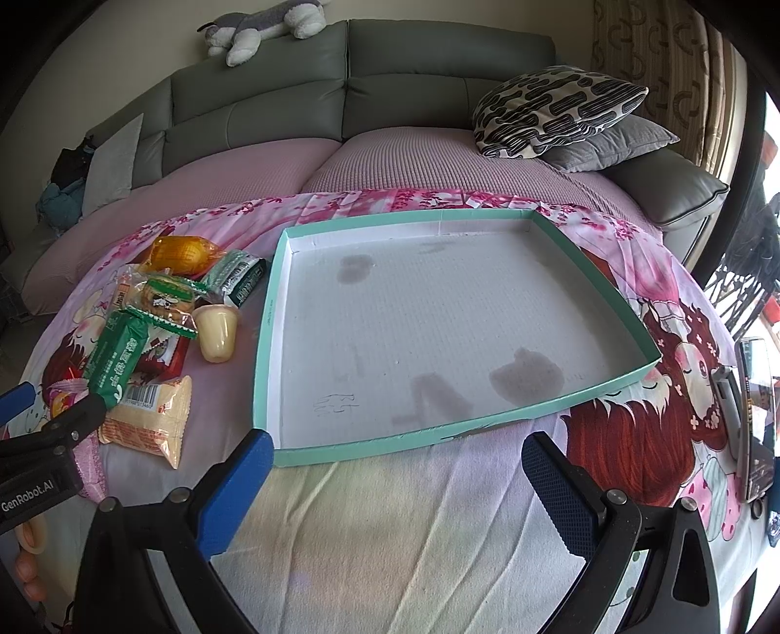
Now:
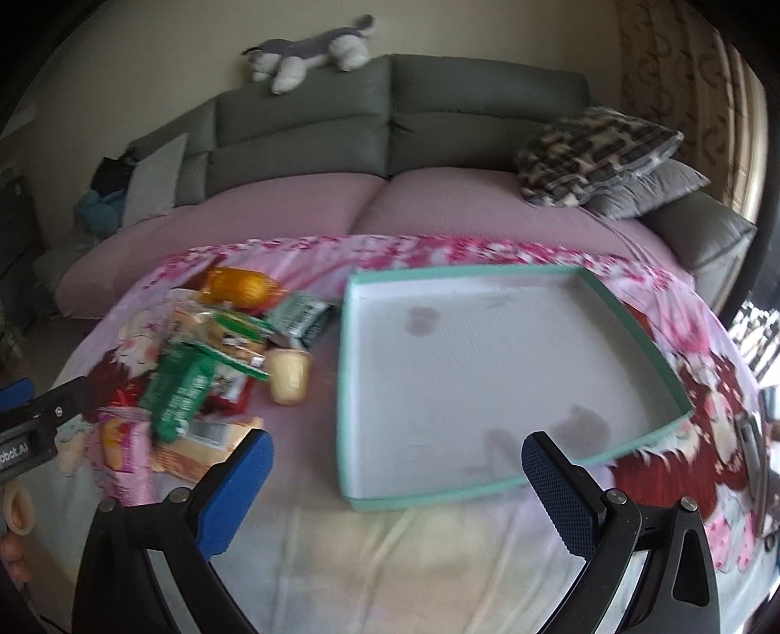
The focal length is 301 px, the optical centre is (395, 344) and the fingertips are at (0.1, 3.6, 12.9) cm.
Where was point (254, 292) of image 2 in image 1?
[193, 256]
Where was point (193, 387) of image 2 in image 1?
[125, 351]
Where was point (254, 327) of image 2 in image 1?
[187, 288]
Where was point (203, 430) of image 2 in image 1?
[137, 393]
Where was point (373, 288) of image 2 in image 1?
[307, 240]
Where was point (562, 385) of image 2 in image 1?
[507, 327]
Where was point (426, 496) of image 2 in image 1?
[346, 447]
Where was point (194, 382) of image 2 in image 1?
[126, 346]
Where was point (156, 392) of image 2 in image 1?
[95, 361]
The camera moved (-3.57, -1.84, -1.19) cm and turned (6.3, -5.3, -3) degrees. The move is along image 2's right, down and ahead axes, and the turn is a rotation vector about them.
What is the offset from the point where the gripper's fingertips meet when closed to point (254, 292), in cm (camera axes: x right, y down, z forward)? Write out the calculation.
Same point in image 1: (193, 256)
Lens distortion: too large to triangulate
Depth by eye ≈ 31.3 cm
Right of the camera ≈ -16.1 cm
Down from the camera ≈ -5.9 cm
Offset = (right, down, depth) − fingertips = (-16.1, -5.9, 31.3) − (0.1, 3.6, 12.9) = (-16.2, -9.5, 18.4) cm
Between the fingers? no
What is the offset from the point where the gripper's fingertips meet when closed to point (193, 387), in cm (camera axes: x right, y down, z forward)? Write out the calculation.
Same point in image 1: (125, 351)
Lens distortion: too large to triangulate
Depth by eye ≈ 18.1 cm
Right of the camera ≈ -14.7 cm
Down from the camera ≈ 3.1 cm
Offset = (right, down, depth) − fingertips = (-14.7, 3.1, 18.1) − (0.1, 3.6, 12.9) = (-14.8, -0.5, 5.2) cm
Between the fingers? no
